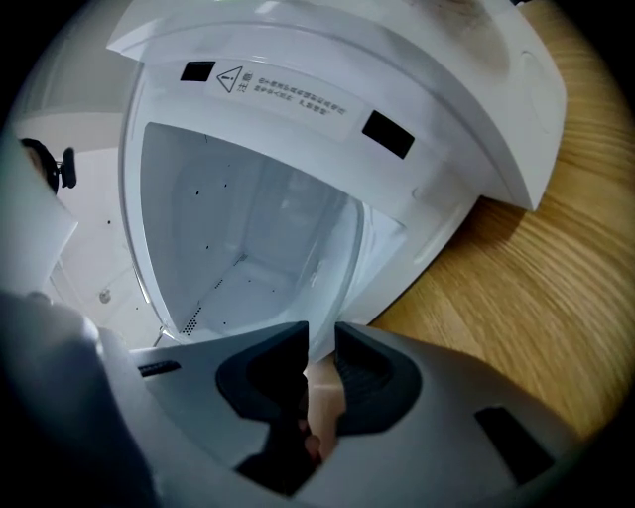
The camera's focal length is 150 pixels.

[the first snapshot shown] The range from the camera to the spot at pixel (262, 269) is 373 millimeters.
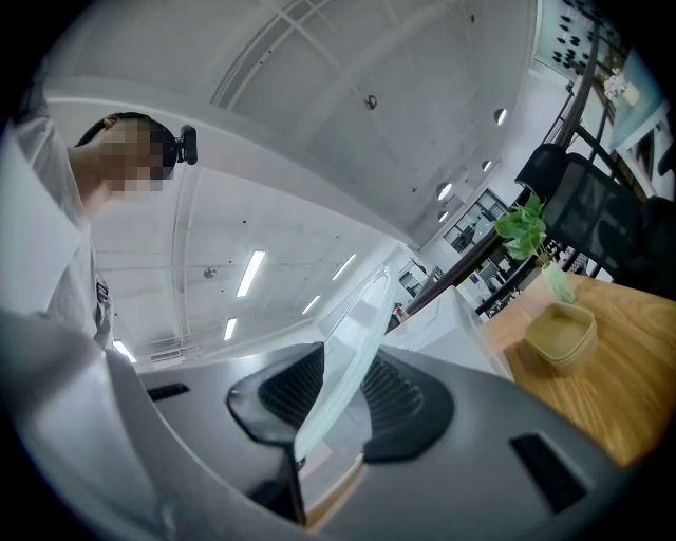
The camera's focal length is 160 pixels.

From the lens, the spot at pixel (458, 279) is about 641 millimeters away.
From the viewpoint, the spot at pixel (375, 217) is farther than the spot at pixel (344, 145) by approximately 438 millimeters.
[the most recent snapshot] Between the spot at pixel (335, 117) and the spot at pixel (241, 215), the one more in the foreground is the spot at pixel (335, 117).
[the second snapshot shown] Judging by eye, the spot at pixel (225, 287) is 2969 millimeters from the camera.
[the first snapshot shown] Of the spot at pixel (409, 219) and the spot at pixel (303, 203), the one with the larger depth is the spot at pixel (303, 203).
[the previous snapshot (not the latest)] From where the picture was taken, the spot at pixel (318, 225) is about 334 millimeters away.
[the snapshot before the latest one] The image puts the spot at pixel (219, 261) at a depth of 276 millimeters.
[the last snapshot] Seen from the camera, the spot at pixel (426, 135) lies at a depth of 2249 millimeters.
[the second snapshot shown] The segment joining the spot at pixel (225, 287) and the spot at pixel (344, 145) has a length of 3461 millimeters.
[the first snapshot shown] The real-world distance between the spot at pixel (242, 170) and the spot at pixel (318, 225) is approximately 190 millimeters.
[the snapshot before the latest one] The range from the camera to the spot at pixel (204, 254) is 221 millimeters.
